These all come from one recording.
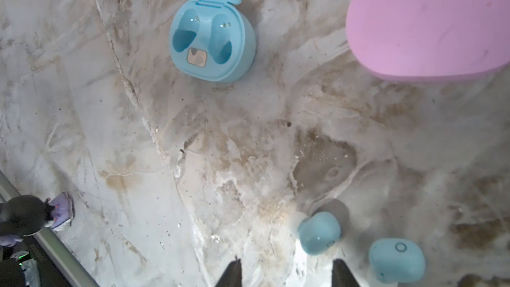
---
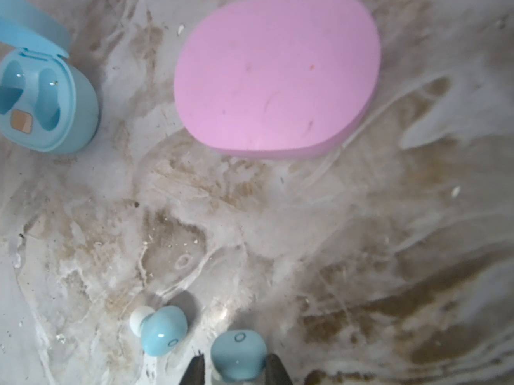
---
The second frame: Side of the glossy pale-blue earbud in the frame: left.
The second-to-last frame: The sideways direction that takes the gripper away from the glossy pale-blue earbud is left.
